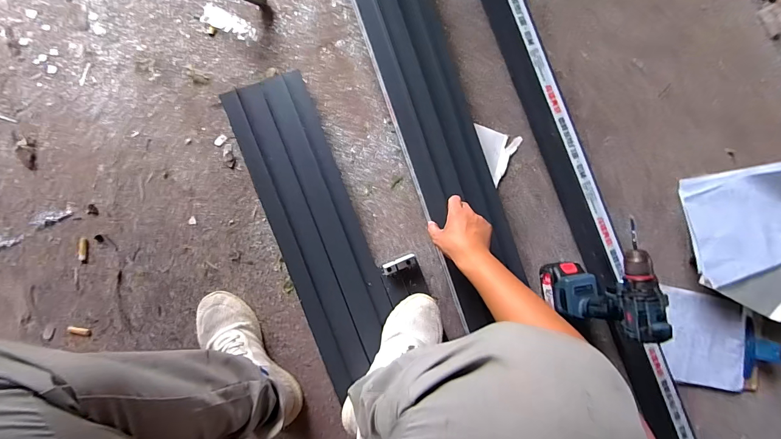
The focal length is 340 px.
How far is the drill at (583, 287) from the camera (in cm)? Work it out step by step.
Opposite edges: (541, 266), (672, 337)
Physical span ≈ 27.7 cm
Span in the image = sqrt((672 - 541)^2 + (337 - 266)^2) = 149 px
Distance from the camera = focal length * physical span / span in the image = 340 * 27.7 / 149 = 63.2 cm
